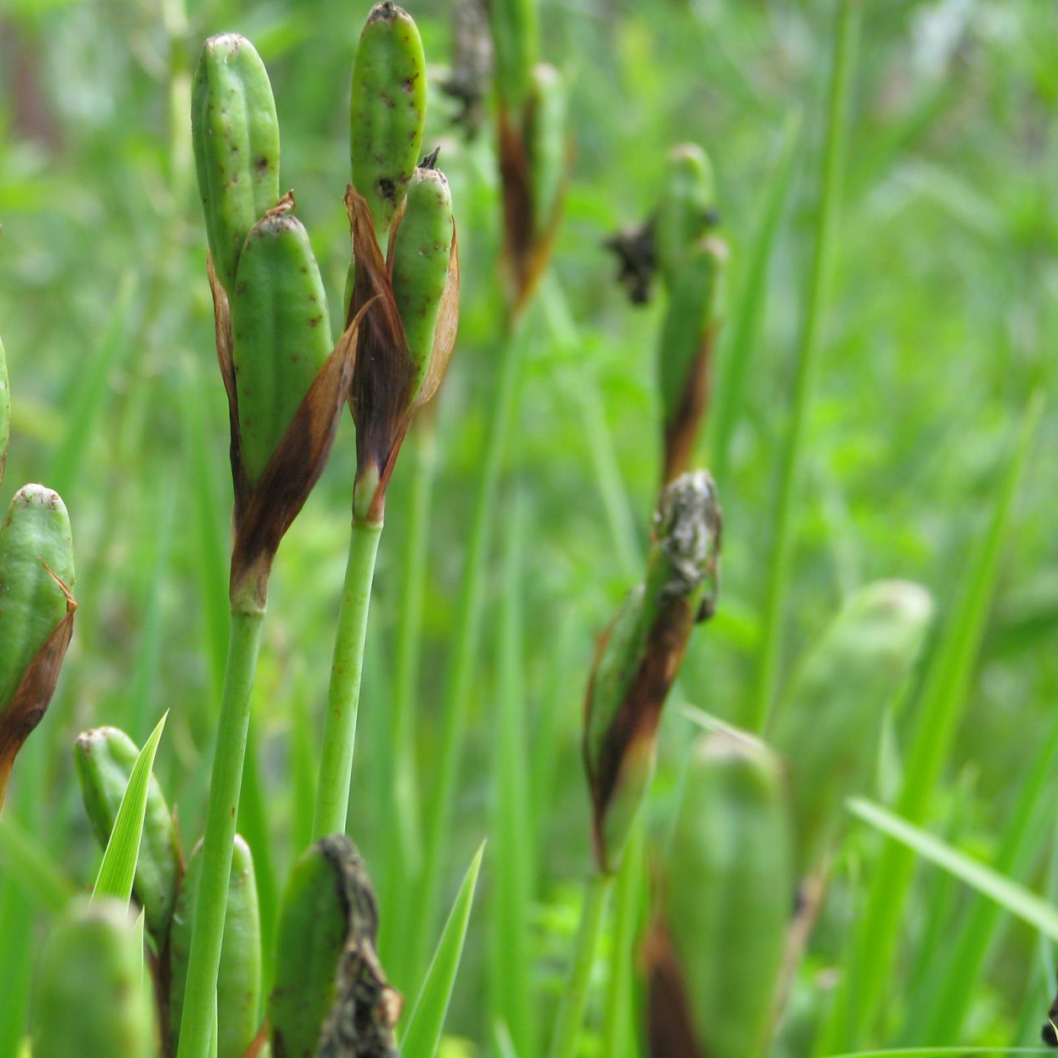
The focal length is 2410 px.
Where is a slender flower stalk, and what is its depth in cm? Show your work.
Location: (385, 337)
Edge pixels: (340, 829), (411, 21)
Apparent size = sqrt((411 - 340)^2 + (829 - 21)^2) = 811 px
Physical size ≈ 10.3 cm
Distance = focal length * physical size / apparent size = 2410 * 10.3 / 811 = 30.6 cm
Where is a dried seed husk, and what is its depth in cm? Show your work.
Location: (646, 659)
Edge pixels: (598, 866), (702, 472)
Apparent size = sqrt((702 - 598)^2 + (866 - 472)^2) = 407 px
Physical size ≈ 5.6 cm
Distance = focal length * physical size / apparent size = 2410 * 5.6 / 407 = 33.2 cm
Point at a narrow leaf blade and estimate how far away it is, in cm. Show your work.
Location: (128, 826)
Edge pixels: (110, 894), (167, 713)
Apparent size = sqrt((167 - 110)^2 + (894 - 713)^2) = 190 px
Physical size ≈ 2.5 cm
Distance = focal length * physical size / apparent size = 2410 * 2.5 / 190 = 31.7 cm
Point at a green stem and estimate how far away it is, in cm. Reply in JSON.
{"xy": [805, 358], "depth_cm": 46.0}
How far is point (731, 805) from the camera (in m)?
0.263
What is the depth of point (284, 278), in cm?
28.9
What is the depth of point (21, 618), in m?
0.302
